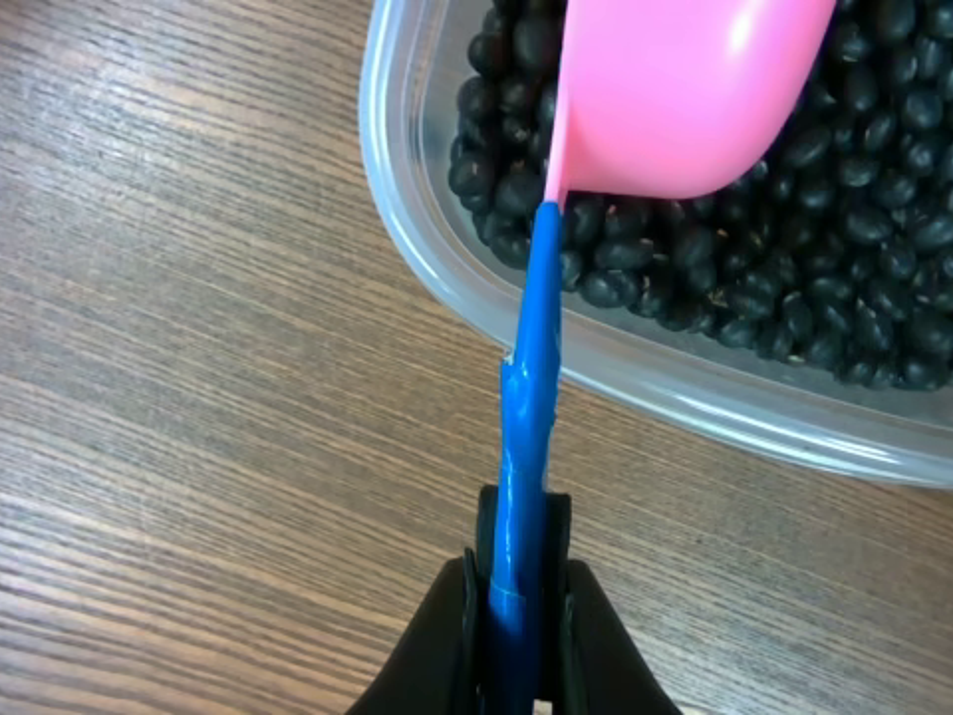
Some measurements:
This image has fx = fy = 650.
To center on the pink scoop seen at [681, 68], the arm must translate right.
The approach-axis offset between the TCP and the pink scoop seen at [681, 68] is 4.7 cm.
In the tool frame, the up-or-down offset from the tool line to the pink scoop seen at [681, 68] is 7.0 cm up.
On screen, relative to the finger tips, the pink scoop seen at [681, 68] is higher.
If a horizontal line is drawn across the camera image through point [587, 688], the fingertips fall above it.
